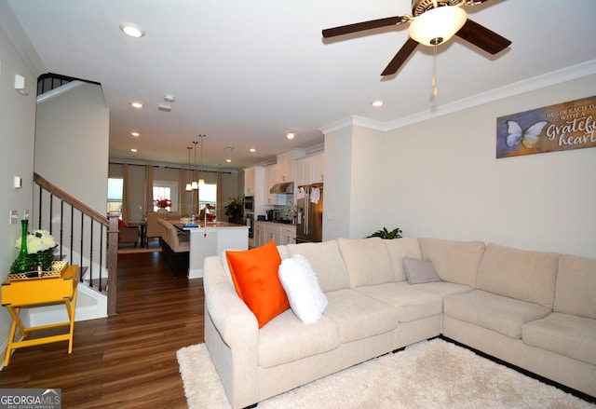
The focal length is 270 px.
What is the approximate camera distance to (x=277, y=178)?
23.7ft

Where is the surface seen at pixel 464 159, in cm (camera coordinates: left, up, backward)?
(-218, 59, -357)

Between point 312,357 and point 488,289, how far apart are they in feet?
6.81

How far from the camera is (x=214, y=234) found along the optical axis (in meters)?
5.00

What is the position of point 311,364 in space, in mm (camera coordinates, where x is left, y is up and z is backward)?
(-97, -1151, -1957)

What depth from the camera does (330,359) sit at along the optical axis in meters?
2.04

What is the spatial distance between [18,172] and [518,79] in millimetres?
5081

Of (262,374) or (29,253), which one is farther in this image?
(29,253)

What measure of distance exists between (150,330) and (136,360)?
558 millimetres

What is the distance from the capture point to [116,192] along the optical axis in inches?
359

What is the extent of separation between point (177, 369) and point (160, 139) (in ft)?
17.3

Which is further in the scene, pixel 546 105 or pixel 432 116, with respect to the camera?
pixel 432 116

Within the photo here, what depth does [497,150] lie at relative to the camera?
3.23 meters

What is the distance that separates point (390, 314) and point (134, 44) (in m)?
3.26

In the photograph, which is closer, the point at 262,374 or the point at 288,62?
the point at 262,374

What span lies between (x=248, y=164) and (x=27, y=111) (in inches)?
268

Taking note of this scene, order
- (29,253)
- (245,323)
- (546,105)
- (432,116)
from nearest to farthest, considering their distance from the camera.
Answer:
(245,323)
(29,253)
(546,105)
(432,116)

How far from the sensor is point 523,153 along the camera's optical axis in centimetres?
302

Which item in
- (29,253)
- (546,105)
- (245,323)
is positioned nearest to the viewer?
(245,323)

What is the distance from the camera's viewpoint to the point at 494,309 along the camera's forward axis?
7.75 feet

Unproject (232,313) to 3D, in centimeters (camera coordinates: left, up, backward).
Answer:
(41, -68, -171)

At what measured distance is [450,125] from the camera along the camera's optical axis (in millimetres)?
3736

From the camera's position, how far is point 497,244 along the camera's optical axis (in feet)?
10.0
